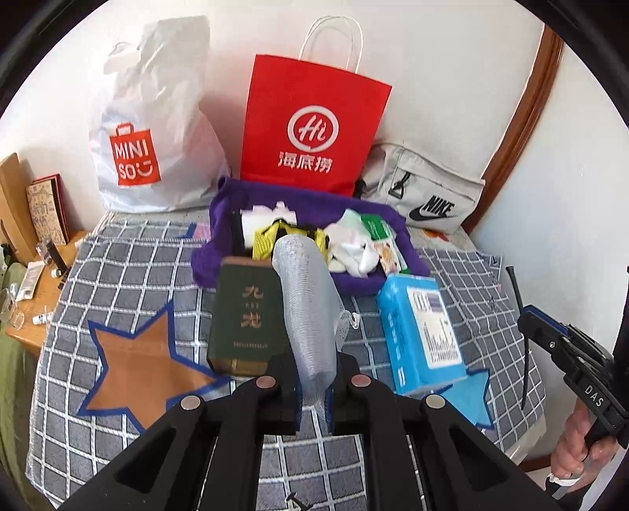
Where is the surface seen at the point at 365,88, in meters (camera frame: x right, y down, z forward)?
(0.089, -0.298, 0.298)

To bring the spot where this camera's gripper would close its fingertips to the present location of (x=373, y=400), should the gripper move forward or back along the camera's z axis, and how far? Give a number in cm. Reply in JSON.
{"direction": "back", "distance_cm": 6.0}

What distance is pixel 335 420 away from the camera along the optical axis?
66 mm

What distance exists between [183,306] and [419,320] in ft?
0.967

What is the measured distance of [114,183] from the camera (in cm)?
27.5

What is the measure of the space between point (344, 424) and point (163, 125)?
13.75 inches

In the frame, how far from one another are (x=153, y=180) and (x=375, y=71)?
0.468 meters

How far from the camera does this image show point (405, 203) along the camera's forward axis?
0.473 meters

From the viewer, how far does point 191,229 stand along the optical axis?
0.352 meters

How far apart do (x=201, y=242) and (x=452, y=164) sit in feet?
2.198

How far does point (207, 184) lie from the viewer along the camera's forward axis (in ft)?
1.176

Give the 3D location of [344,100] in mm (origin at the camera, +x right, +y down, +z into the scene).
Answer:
(54, -276, 313)

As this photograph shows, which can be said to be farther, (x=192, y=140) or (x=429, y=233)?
(x=429, y=233)

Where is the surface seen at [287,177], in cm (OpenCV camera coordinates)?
(-4.2, -17.7, 42.1)

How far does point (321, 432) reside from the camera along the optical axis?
21.9cm

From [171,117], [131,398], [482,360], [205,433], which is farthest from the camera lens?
[482,360]

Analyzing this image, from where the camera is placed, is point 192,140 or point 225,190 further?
point 225,190

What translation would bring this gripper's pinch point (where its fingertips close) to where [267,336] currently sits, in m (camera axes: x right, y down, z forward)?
(-0.040, 0.023, 0.084)

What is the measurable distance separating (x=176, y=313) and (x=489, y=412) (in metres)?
0.484

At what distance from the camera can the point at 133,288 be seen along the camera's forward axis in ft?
0.866

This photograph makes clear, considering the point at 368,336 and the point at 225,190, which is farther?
the point at 225,190

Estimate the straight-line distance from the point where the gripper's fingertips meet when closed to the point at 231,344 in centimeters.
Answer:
10.4

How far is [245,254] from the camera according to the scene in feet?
1.080

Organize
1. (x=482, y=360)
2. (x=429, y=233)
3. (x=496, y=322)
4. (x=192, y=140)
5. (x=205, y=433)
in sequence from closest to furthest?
(x=205, y=433) → (x=192, y=140) → (x=482, y=360) → (x=496, y=322) → (x=429, y=233)

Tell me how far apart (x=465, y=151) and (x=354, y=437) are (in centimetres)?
73.1

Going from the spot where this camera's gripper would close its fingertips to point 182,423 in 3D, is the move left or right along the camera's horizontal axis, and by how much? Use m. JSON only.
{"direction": "left", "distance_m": 0.039}
